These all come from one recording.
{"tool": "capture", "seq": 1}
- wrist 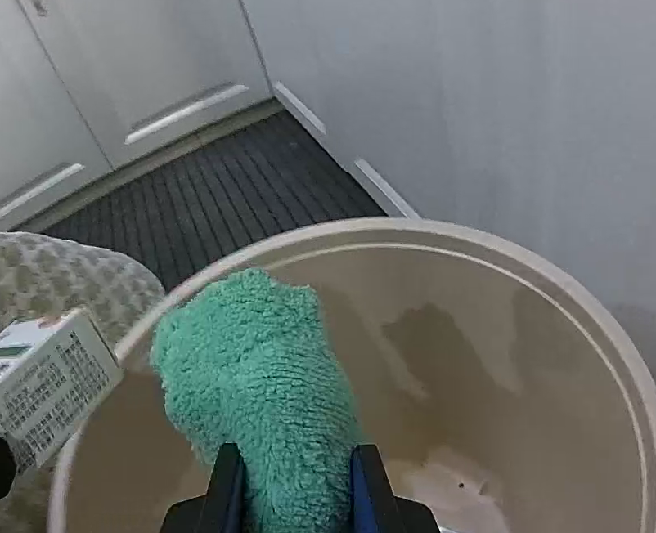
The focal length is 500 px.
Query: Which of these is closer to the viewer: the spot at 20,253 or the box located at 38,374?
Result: the box located at 38,374
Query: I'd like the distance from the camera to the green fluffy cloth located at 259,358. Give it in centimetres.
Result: Close to 12.1 centimetres.
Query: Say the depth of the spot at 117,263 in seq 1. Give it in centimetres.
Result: Maybe 45.5 centimetres.
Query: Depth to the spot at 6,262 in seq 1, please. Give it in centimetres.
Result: That's 32.6 centimetres.
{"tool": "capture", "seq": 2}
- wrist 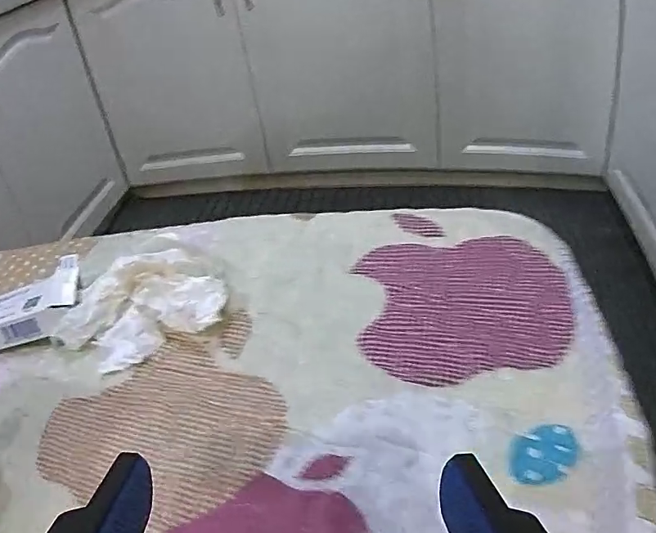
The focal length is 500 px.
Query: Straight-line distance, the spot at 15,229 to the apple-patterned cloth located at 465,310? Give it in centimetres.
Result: That's roughly 106.3 centimetres.
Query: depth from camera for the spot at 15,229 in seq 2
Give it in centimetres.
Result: Somewhere near 98.6 centimetres.
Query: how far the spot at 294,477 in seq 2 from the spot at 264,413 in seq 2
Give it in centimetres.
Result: ~3.9 centimetres
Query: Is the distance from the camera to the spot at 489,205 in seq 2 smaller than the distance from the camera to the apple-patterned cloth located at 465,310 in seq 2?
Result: no
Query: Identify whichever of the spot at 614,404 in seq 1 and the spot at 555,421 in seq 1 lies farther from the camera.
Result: The spot at 555,421 in seq 1, I'd say.
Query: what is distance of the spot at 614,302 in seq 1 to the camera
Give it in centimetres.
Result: Depth: 36.0 centimetres.
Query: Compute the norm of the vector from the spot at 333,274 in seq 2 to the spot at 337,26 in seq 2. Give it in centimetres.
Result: Approximately 100.3 centimetres.
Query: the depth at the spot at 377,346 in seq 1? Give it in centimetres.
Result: I'd estimate 32.2 centimetres.
